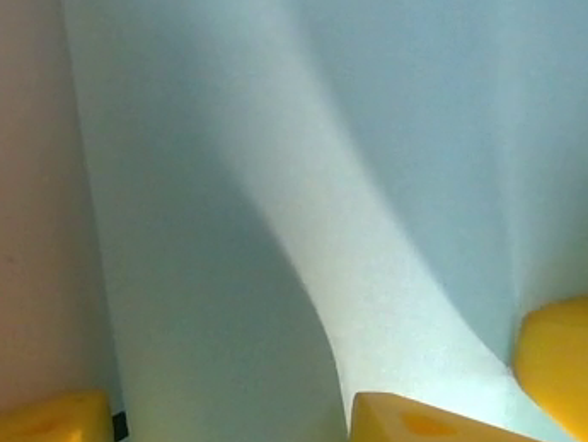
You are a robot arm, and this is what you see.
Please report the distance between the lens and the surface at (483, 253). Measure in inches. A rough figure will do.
5 in from the camera.
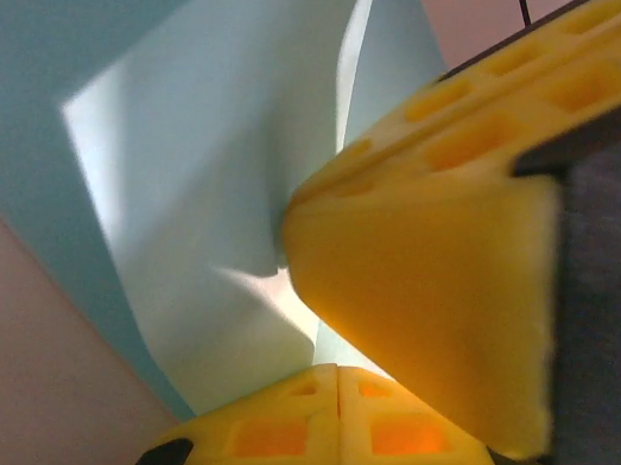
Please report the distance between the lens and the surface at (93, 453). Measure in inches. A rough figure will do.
3 in from the camera.
